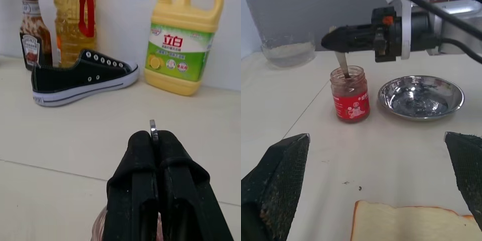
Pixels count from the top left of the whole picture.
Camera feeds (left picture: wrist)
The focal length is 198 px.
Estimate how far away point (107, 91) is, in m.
0.445
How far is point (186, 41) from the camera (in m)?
0.406
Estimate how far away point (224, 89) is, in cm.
54.1
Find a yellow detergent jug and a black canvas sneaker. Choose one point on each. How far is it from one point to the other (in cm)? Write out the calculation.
Yellow detergent jug: pixel (183, 45), depth: about 41.1 cm
Black canvas sneaker: pixel (83, 75), depth: about 38.7 cm
Gap in the image plane: about 21.4 cm
Depth gap = 41.1 - 38.7 = 2.4 cm
Total distance = sqrt(gap in the image plane^2 + depth gap^2) = sqrt(21.4^2 + 2.4^2) = 21.5 cm
